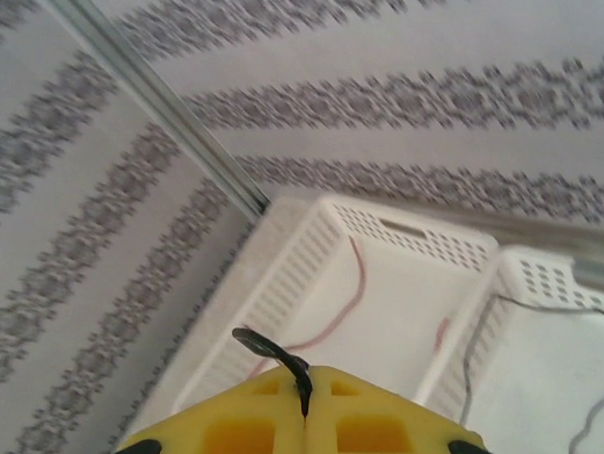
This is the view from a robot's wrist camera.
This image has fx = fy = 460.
measured depth of the surface at (551,207) - 473 mm
line length the surface at (551,207) to the surface at (497,128) - 119 mm
distance between the surface at (523,0) and the surface at (37,151) - 567 mm
